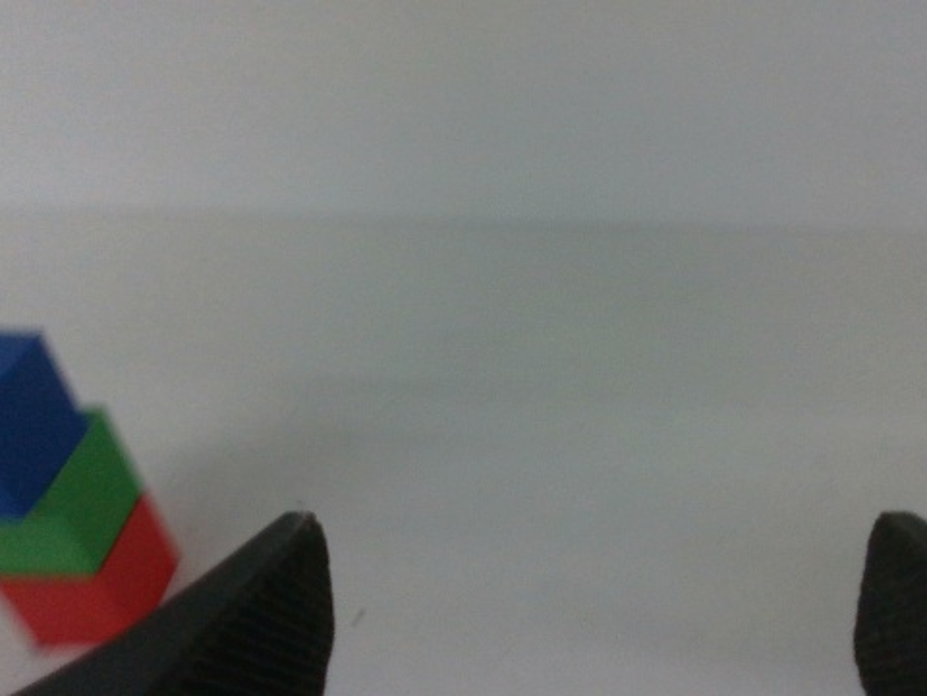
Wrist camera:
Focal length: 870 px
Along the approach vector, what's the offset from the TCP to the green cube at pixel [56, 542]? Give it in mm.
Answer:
198 mm.
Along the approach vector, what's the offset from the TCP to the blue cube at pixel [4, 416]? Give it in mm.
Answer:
185 mm.
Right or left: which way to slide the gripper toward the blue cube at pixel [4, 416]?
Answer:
Left.
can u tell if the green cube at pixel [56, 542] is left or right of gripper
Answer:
Left.
